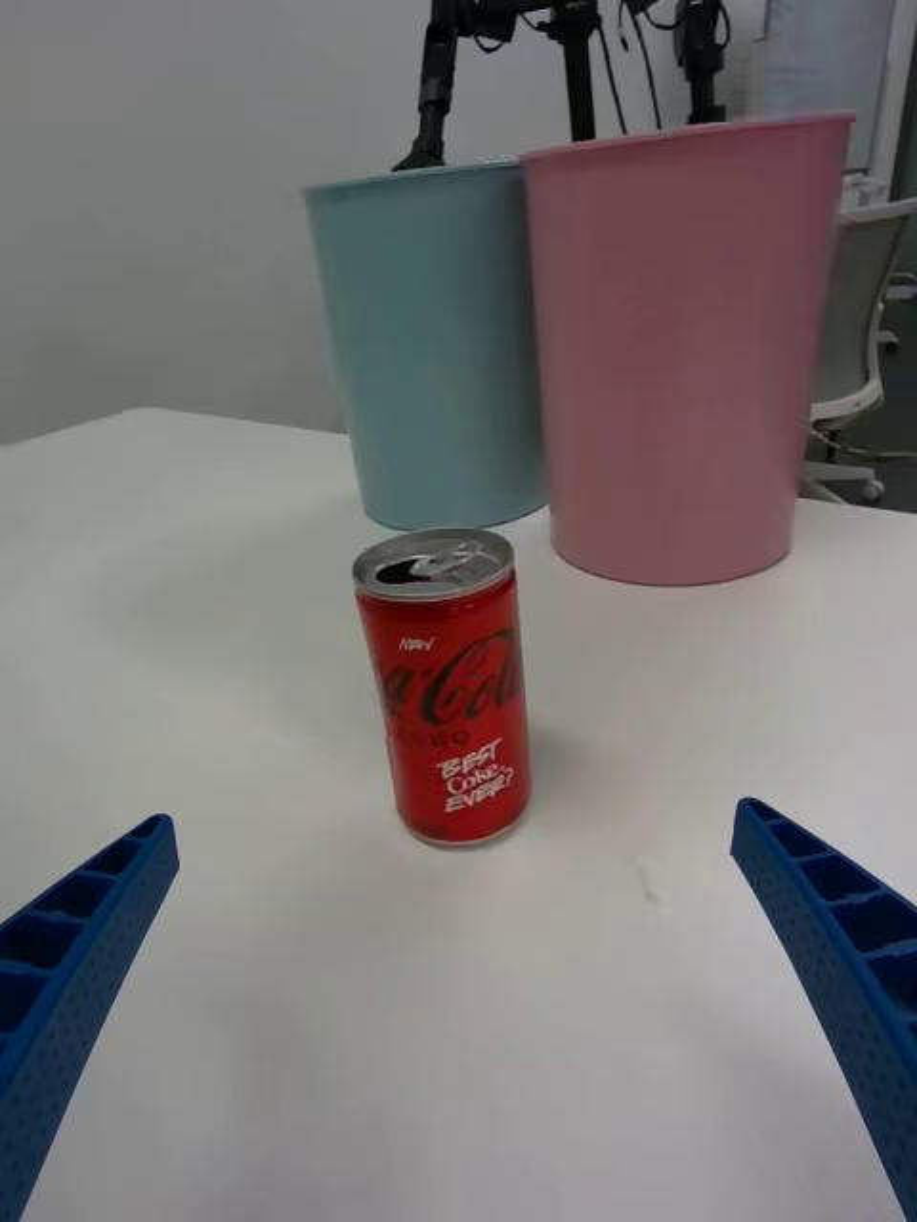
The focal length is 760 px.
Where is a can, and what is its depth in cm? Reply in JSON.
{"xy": [442, 688], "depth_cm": 23.3}
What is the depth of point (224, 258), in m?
1.613
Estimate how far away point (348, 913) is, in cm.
24.9
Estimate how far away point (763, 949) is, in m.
0.222
